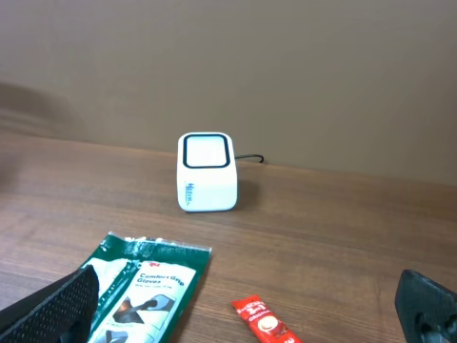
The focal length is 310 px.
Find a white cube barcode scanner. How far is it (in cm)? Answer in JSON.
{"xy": [206, 171], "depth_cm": 45.2}
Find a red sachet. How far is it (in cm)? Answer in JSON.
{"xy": [267, 323], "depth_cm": 28.5}
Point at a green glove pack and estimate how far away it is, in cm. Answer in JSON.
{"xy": [141, 292], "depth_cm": 30.4}
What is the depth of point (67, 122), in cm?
71.5
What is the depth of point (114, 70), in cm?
63.4
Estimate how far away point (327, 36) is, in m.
0.52
